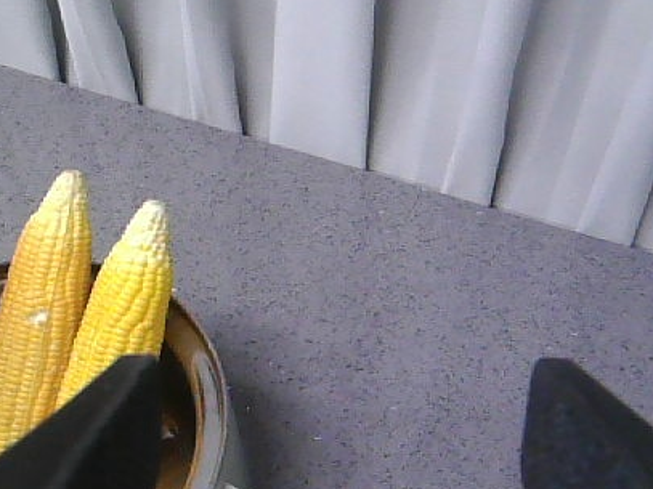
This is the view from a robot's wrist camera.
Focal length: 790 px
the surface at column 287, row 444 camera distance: 567 millimeters
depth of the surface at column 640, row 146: 620 millimeters
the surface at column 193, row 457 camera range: 463 millimeters
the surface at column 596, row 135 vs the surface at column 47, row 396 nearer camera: the surface at column 47, row 396
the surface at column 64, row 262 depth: 453 millimeters
